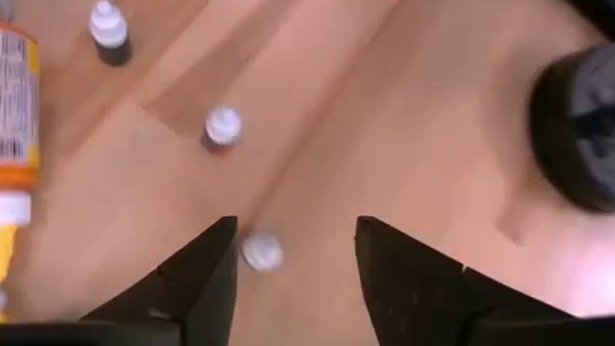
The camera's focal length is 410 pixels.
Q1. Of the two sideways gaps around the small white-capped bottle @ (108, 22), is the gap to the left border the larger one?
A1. No.

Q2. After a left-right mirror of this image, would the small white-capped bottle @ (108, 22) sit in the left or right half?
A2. Right.

